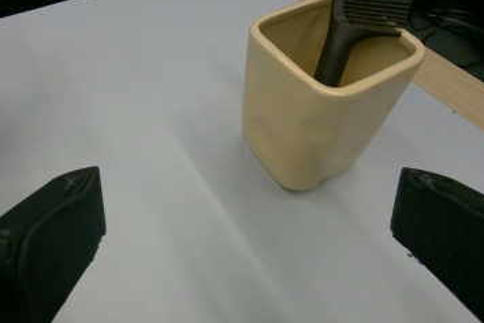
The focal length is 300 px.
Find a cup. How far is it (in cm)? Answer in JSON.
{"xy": [312, 122], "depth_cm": 16.5}
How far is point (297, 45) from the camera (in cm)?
22.1
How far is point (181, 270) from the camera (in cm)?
20.7
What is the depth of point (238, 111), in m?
0.292
